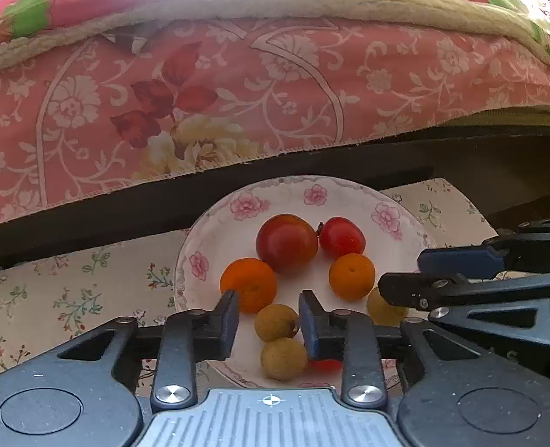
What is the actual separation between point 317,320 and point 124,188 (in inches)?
7.55

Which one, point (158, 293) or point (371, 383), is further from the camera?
point (158, 293)

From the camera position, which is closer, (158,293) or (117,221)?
(158,293)

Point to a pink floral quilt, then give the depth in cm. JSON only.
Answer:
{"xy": [228, 102], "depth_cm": 22.8}

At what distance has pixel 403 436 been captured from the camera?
0.049 meters

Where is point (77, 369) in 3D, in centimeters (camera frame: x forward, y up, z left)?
(6.4, -3.6, 4.8)

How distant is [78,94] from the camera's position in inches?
7.58

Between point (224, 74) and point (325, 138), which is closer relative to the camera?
point (224, 74)

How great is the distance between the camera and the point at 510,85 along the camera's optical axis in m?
0.280

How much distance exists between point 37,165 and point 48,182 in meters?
0.017

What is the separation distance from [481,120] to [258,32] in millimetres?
273

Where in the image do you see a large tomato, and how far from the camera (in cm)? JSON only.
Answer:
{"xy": [287, 242], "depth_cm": 21.6}

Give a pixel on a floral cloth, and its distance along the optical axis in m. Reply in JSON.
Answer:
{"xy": [53, 299], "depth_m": 0.218}

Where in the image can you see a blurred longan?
[385, 310]

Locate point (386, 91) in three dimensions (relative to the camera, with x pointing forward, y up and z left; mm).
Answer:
(250, 112, -95)

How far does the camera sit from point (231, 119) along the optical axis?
23.4 cm

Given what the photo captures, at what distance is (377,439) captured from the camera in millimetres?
49

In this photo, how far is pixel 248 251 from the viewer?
24.6cm

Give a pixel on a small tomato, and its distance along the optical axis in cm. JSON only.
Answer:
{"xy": [340, 236], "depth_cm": 22.9}

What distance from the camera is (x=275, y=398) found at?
0.206 ft

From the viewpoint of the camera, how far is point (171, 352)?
7.9cm

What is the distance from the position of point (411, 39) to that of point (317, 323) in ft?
0.825
